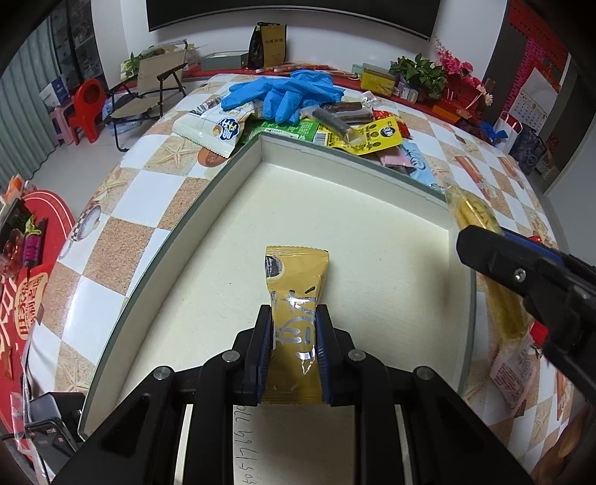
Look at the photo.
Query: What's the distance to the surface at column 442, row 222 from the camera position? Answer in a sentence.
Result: The camera is 182 mm from the surface at column 442, row 222.
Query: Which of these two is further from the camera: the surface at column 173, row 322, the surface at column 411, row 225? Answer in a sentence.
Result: That's the surface at column 411, row 225.
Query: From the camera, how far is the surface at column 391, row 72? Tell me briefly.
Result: Somewhere near 834 mm.
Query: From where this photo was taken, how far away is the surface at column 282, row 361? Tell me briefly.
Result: Approximately 100 mm.
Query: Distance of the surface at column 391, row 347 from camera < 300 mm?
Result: yes
